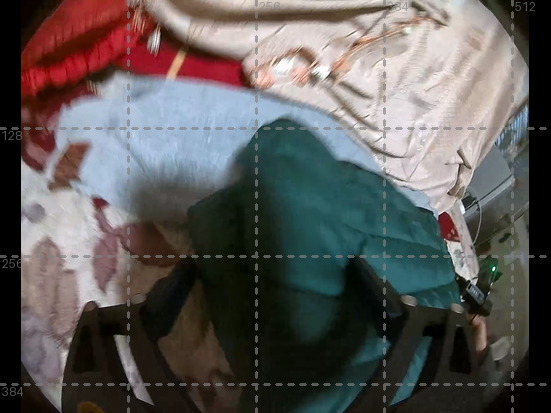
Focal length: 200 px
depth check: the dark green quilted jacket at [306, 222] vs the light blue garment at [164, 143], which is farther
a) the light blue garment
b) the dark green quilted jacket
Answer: a
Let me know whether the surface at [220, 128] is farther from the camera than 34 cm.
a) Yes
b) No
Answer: b
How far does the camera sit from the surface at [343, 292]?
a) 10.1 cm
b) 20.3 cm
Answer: a
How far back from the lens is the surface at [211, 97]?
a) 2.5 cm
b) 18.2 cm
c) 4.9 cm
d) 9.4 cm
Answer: b
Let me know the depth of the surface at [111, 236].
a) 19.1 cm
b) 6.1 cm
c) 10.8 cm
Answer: c
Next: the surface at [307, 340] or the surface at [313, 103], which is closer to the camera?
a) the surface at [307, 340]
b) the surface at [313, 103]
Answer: a
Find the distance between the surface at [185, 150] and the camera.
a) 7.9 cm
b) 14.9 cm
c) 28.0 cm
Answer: b
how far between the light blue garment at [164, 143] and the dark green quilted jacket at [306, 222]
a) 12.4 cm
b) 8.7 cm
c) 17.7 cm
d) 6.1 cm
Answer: a
